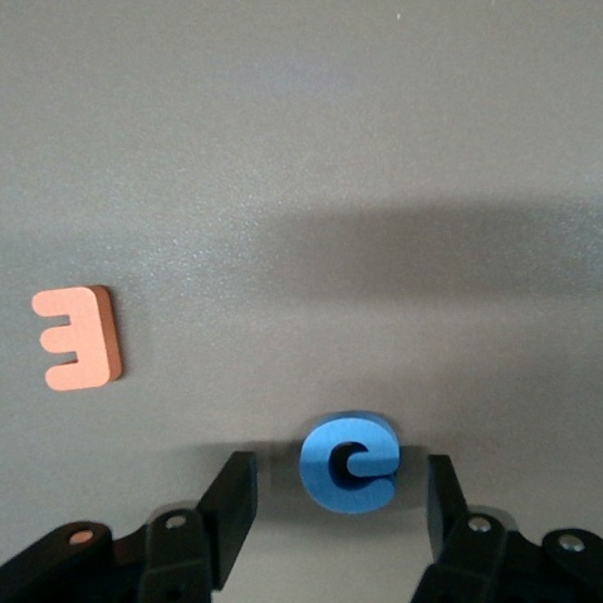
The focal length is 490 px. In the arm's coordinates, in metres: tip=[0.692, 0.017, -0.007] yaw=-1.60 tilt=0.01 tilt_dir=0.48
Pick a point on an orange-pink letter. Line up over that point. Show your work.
Orange-pink letter: pixel (81, 337)
Spot straight below the gripper: (340, 490)
Offset right in the picture ≈ -0.079 m
Offset up in the picture ≈ 0.056 m
Picture right, in the arm's axes = (cos(yaw), sin(yaw)) = (cos(-1.60), sin(-1.60)) = (-0.029, -1.000)
Picture up, in the arm's axes = (-sin(yaw), cos(yaw)) = (1.000, -0.029)
Move = offset right × picture right + offset up × picture up = -0.079 × (-0.029, -1.000) + 0.056 × (1.000, -0.029) = (0.058, 0.077) m
New position = tip + move = (0.692, 0.017) + (0.058, 0.077) = (0.750, 0.094) m
Length of the move = √(0.058² + 0.077²) = 0.096 m
Lined up to begin with (within 0.02 m)? 0.096 ≥ 0.02, so no
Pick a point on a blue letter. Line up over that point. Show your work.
Blue letter: pixel (347, 465)
Spot straight below the gripper: (340, 490)
Offset right in the picture ≈ 0.003 m
Offset up in the picture ≈ 0.011 m
Picture right, in the arm's axes = (cos(yaw), sin(yaw)) = (cos(-1.60), sin(-1.60)) = (-0.029, -1.000)
Picture up, in the arm's axes = (-sin(yaw), cos(yaw)) = (1.000, -0.029)
Move = offset right × picture right + offset up × picture up = 0.003 × (-0.029, -1.000) + 0.011 × (1.000, -0.029) = (0.011, -0.003) m
New position = tip + move = (0.692, 0.017) + (0.011, -0.003) = (0.703, 0.014) m
Length of the move = √(0.011² + (-0.003)²) = 0.011 m
Lined up to begin with (within 0.02 m)? 0.011 < 0.02, so yes
